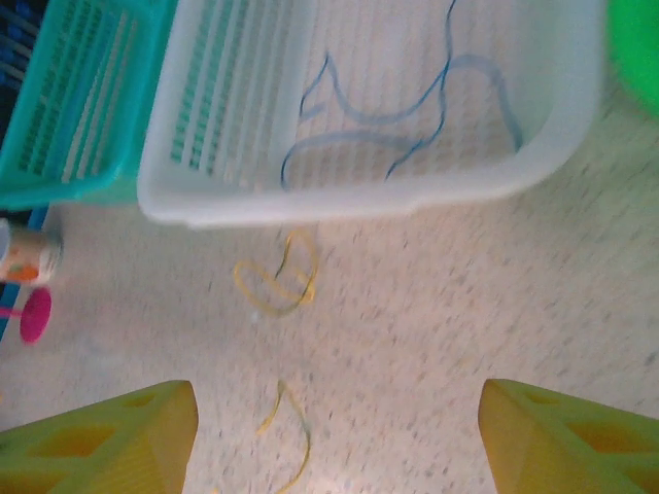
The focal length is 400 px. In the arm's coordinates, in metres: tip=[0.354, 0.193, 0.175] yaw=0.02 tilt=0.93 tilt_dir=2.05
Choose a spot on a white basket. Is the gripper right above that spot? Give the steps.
White basket: at (309, 201)
Going straight down, the gripper lands at: (485, 395)
Offset right in the image ≈ -0.046 m
Offset up in the image ≈ 0.086 m
Image right, in the arm's axes = (cos(yaw), sin(yaw)) = (cos(0.02), sin(0.02)) = (1.000, 0.020)
Image up, in the arm's axes = (-sin(yaw), cos(yaw)) = (-0.020, 1.000)
Move = offset right * image right + offset up * image up = -0.046 * (1.000, 0.020) + 0.086 * (-0.020, 1.000) = (-0.048, 0.085) m
Target = tip + move = (0.354, 0.193) + (-0.048, 0.085) = (0.306, 0.278) m
Length of the move = sqrt((-0.048)^2 + 0.085^2) = 0.098 m
Lined up (within 0.02 m)? 0.098 >= 0.02, so no
